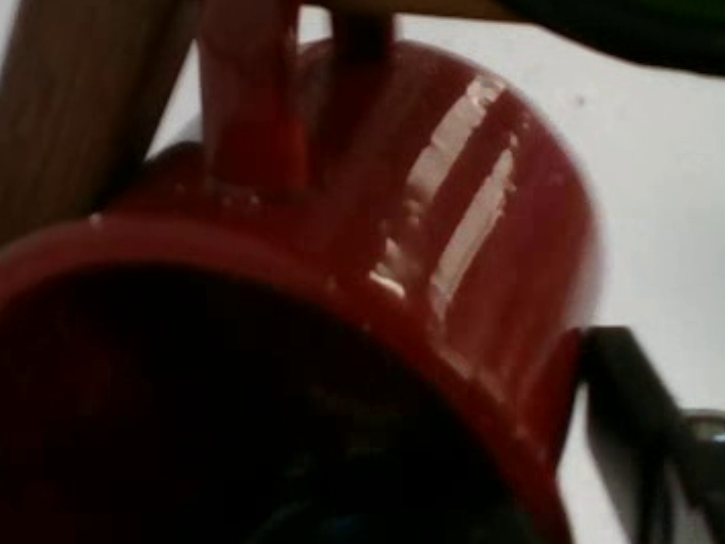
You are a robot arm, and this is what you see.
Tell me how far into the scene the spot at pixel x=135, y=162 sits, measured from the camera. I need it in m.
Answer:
0.201m
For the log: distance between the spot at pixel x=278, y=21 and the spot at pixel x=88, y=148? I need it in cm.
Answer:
4.6cm
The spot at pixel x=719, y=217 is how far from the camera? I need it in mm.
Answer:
435mm
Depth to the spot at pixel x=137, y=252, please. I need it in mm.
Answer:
160mm
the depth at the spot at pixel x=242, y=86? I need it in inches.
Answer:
6.5in
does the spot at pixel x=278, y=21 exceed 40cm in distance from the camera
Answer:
nope
